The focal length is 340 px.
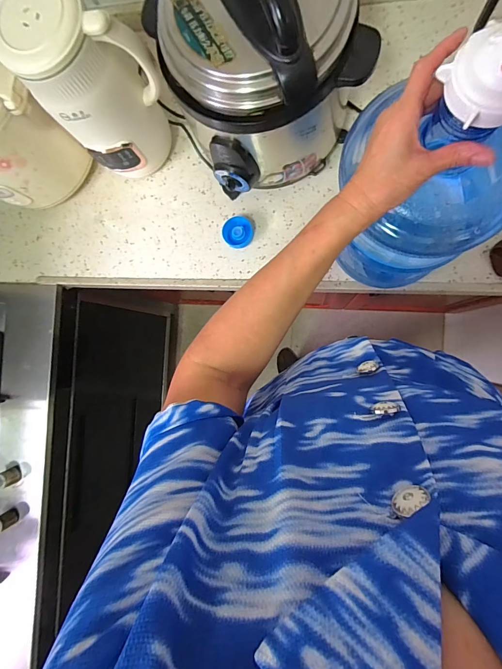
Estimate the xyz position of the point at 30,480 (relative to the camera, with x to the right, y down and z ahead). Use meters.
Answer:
(-0.464, 0.307, 0.724)

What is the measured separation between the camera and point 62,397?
30.25 inches

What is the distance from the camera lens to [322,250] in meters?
0.335

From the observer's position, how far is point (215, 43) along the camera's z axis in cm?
41.3

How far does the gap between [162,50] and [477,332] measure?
1.061 metres

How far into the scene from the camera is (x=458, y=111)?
26.7cm

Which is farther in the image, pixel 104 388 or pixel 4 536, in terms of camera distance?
pixel 104 388

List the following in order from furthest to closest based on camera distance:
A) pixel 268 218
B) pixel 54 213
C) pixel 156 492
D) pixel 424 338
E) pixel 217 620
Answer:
pixel 424 338, pixel 54 213, pixel 268 218, pixel 156 492, pixel 217 620

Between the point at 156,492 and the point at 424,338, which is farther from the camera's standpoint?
the point at 424,338

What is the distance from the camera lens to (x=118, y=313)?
1131mm

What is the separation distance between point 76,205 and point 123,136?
229 millimetres

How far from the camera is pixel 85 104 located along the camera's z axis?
500 mm

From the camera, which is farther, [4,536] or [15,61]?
[4,536]

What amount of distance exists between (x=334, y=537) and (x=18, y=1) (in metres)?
0.667

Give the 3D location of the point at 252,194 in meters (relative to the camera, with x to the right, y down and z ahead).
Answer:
(0.002, -0.274, 0.675)

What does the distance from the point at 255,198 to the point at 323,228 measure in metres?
0.383

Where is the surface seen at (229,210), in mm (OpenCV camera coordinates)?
(-43, -247, 683)

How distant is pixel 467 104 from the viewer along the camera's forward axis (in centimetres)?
25.8

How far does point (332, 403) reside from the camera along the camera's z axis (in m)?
0.278

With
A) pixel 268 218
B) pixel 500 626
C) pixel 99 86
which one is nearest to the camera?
pixel 500 626

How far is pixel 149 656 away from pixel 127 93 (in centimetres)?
65.9

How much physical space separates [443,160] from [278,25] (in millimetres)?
241

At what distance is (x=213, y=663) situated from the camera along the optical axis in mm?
148
